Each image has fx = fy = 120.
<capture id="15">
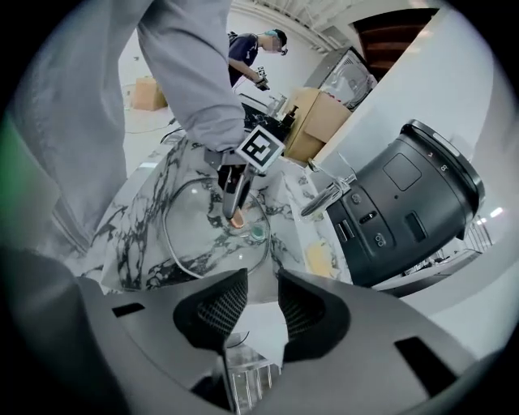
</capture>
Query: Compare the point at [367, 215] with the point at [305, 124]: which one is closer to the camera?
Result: point at [367, 215]
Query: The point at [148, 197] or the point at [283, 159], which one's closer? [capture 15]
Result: point at [148, 197]
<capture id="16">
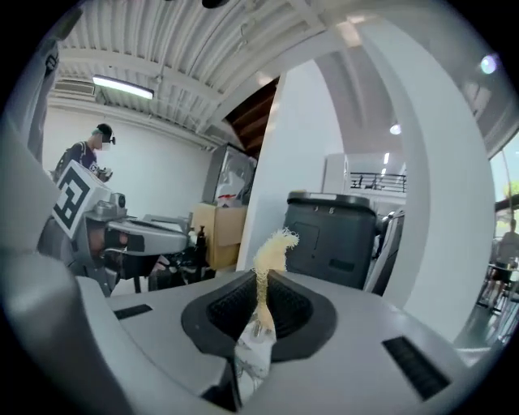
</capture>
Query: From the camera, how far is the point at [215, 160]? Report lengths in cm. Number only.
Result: 182.9
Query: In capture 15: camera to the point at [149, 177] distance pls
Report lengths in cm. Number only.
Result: 14.9
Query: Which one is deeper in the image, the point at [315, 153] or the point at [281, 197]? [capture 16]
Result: point at [315, 153]
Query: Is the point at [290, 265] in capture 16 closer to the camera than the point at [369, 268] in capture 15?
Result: No
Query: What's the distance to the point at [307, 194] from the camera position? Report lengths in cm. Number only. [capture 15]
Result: 40.7
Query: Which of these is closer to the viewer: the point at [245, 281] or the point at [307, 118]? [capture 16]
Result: point at [245, 281]
